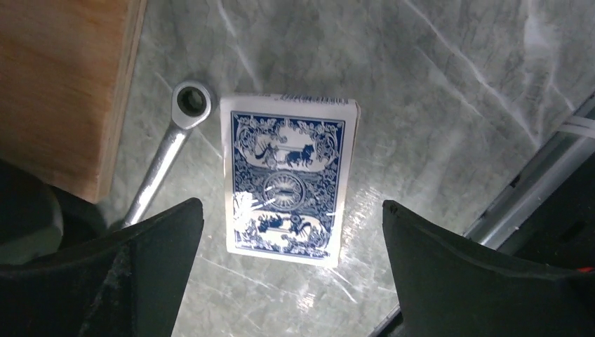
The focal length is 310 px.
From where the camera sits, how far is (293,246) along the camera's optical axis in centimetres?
17.0

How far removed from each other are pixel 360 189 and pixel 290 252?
54mm

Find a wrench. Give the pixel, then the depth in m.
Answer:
(165, 158), 0.180 m

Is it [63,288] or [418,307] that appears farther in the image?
[418,307]

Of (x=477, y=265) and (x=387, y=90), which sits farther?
(x=387, y=90)

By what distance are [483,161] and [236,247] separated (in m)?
0.143

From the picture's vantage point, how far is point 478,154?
6.22 inches

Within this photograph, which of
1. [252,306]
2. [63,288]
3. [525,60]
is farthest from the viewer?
[252,306]

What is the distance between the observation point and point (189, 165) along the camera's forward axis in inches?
7.17

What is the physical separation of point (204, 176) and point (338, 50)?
0.105 m

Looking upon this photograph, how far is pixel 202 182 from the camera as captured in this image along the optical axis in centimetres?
18.6

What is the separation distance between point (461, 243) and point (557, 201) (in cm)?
10.9

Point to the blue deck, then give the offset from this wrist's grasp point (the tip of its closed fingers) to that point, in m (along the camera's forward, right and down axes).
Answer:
[288,186], offset (0.008, -0.002, -0.009)

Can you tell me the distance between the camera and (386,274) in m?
0.193

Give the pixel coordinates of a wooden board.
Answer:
[63, 84]

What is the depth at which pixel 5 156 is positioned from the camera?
0.587 feet

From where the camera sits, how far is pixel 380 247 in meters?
0.186

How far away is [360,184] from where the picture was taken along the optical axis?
172 millimetres

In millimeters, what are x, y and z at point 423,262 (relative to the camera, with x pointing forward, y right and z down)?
(96, 38, 30)

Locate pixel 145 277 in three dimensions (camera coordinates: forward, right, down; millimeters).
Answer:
(95, -50, 35)
